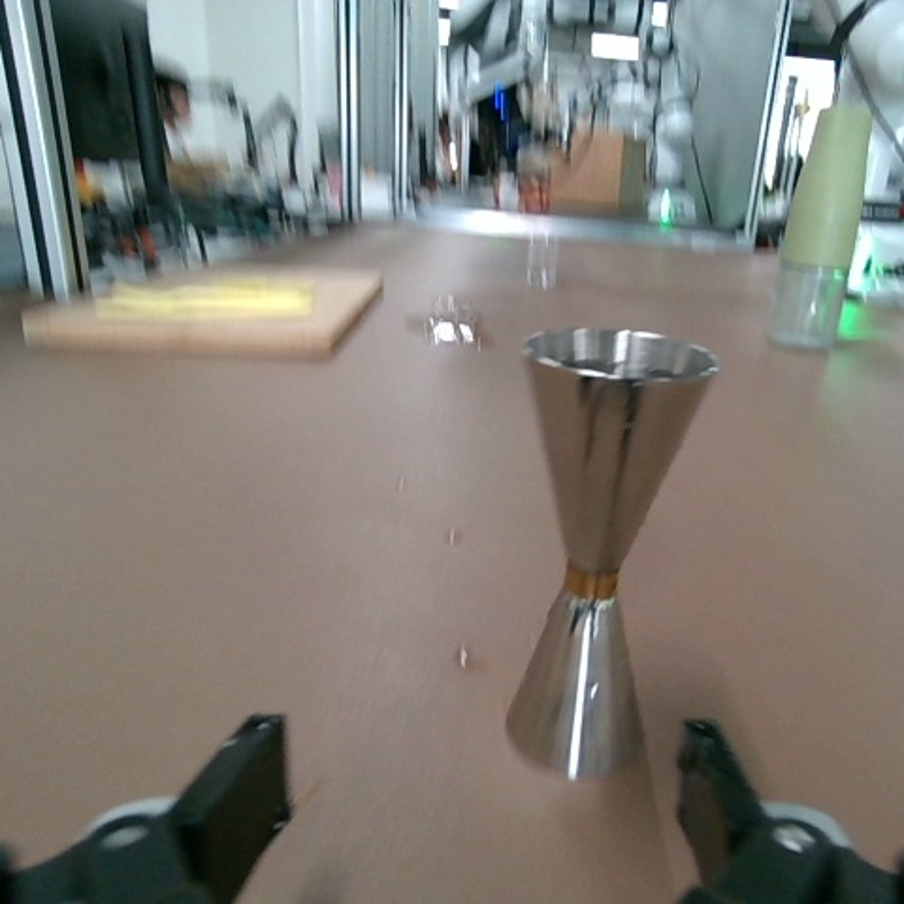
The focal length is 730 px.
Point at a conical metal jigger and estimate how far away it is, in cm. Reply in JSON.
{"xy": [620, 394], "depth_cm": 15.7}
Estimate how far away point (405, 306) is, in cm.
82.6
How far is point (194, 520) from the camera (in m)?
0.319
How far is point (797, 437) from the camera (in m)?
0.488
